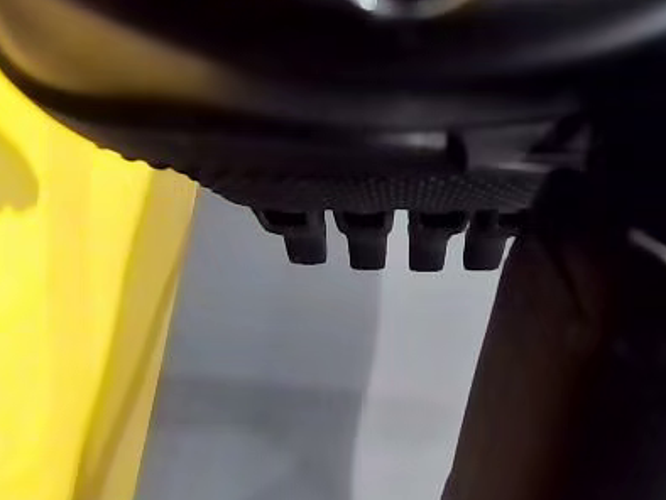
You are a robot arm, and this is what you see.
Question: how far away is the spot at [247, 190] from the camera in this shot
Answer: I'd estimate 83 mm.

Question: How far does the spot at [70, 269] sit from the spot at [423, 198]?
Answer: approx 269 mm

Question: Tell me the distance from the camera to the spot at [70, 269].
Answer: About 296 mm from the camera.

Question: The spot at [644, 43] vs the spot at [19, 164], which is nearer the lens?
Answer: Pretty sure it's the spot at [644, 43].

